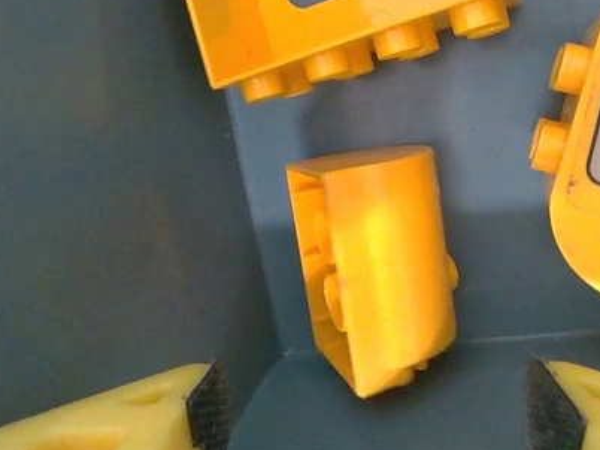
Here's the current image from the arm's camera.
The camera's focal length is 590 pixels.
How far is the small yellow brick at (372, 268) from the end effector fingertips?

3.0cm

